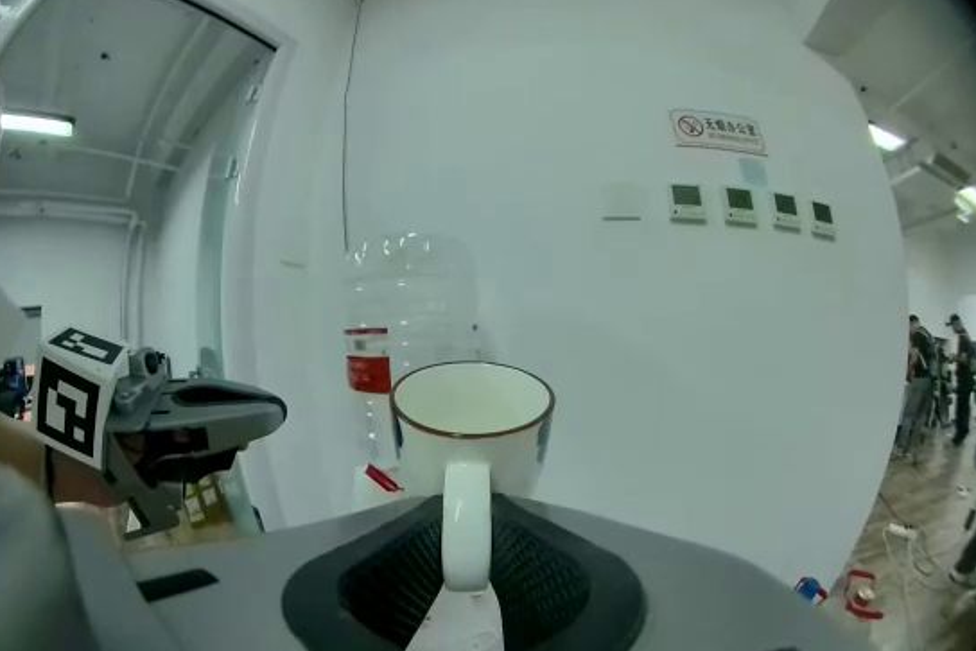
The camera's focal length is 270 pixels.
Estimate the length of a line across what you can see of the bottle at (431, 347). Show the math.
Real size ≈ 21.9 cm
Endpoints: (345, 354), (481, 343)
Size in the image = sqrt((481 - 345)^2 + (354 - 343)^2) = 136 px
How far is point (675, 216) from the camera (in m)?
0.451
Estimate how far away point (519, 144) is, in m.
0.553
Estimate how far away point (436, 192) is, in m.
0.643
